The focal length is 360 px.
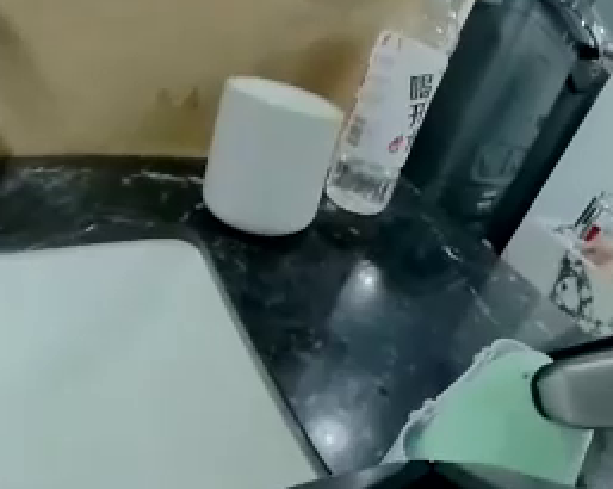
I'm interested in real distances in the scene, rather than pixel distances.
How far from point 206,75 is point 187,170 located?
8.0cm

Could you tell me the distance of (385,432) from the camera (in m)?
0.154

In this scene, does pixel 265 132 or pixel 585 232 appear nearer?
pixel 265 132

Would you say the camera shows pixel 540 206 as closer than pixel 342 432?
No

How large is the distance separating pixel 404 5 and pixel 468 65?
23.31 inches

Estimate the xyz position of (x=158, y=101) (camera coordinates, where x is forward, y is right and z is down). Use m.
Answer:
(0.303, -0.125, -0.116)

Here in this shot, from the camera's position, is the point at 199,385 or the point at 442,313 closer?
the point at 199,385

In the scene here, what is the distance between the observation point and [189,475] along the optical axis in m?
0.132

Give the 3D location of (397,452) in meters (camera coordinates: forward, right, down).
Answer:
(0.142, 0.035, 0.092)

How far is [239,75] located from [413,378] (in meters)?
0.274

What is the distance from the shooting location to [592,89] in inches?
40.24

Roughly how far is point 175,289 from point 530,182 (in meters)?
1.367

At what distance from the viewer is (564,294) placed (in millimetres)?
631

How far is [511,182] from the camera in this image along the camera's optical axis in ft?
3.656

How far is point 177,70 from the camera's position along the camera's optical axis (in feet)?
0.948

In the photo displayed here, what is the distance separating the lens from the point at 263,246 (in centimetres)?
25.9

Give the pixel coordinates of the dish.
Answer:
[483,404]

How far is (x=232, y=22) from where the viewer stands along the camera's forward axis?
27.4 centimetres
